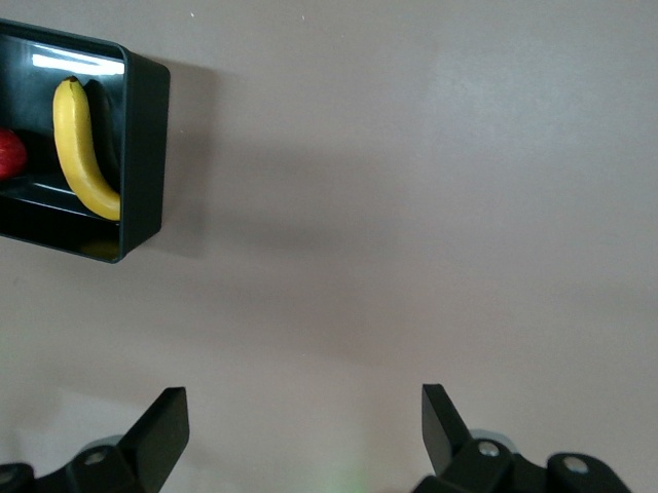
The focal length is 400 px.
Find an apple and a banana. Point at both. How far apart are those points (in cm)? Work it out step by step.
Apple: at (12, 148), depth ≈ 51.5 cm
Banana: at (72, 118), depth ≈ 49.0 cm
Gap across the image ≈ 9.9 cm
Depth gap = 51.5 - 49.0 = 2.5 cm
Distance = sqrt(gap across the image^2 + depth gap^2) = sqrt(9.9^2 + 2.5^2) = 10.2 cm
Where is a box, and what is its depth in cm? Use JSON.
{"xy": [126, 86], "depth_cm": 40.7}
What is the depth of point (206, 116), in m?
0.501
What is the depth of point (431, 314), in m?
0.534
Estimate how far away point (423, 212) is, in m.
0.495
